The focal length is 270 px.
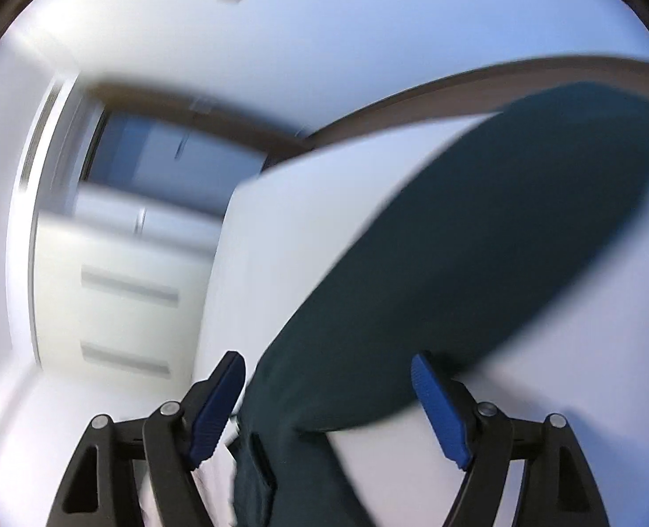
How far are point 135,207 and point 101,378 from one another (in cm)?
176.8

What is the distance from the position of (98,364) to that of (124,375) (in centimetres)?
30.0

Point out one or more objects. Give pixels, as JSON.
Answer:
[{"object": "sweater", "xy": [459, 222]}]

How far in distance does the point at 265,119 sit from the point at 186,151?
1.193m

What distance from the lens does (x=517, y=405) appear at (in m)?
0.109

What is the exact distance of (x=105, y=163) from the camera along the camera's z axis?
2.110 meters

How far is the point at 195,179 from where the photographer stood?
8.529 feet

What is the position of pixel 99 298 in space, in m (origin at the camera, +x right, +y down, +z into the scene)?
(-2.010, 0.278, 1.799)

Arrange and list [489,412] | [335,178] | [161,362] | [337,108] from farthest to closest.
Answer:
[161,362], [337,108], [335,178], [489,412]

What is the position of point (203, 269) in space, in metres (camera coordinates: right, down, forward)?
(-1.046, 0.038, 2.185)

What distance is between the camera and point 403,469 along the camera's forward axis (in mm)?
147

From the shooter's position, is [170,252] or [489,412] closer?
[489,412]

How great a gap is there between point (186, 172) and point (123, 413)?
2.539 meters

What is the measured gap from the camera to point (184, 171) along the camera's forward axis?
8.318 feet

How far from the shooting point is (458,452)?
0.058 m

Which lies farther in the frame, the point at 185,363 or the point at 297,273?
the point at 185,363

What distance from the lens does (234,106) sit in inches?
70.04

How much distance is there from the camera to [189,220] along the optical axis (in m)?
2.385
